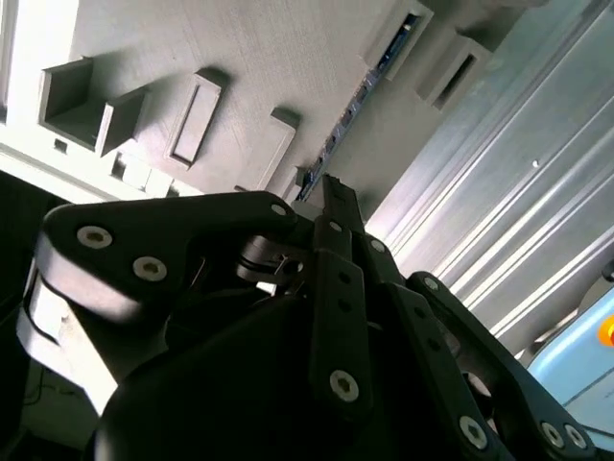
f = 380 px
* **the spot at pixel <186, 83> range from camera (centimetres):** 22.0
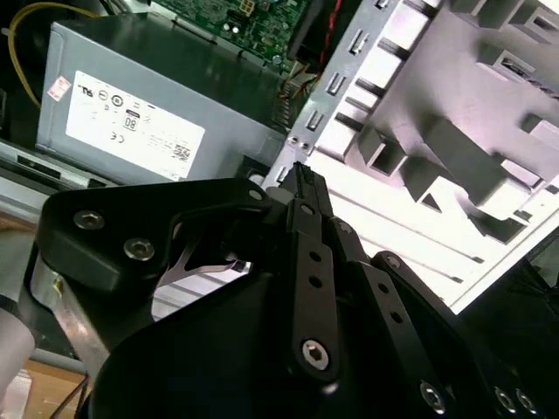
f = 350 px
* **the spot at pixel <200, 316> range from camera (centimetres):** 7.1
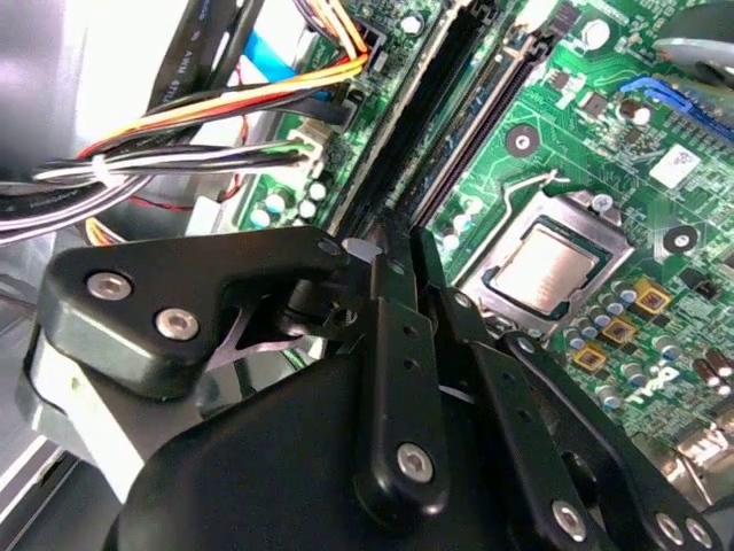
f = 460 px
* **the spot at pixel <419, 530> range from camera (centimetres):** 6.3
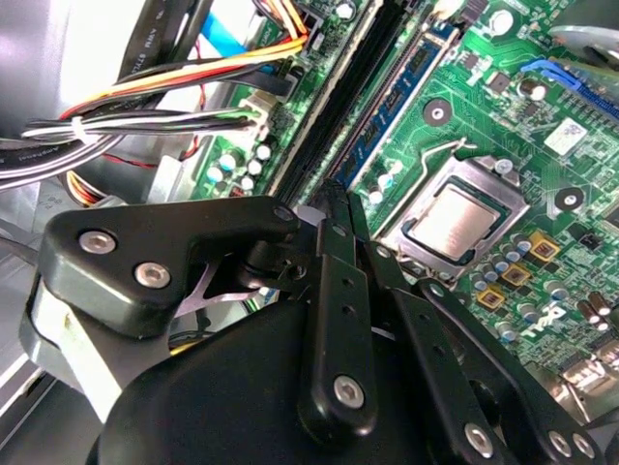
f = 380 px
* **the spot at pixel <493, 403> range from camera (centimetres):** 9.7
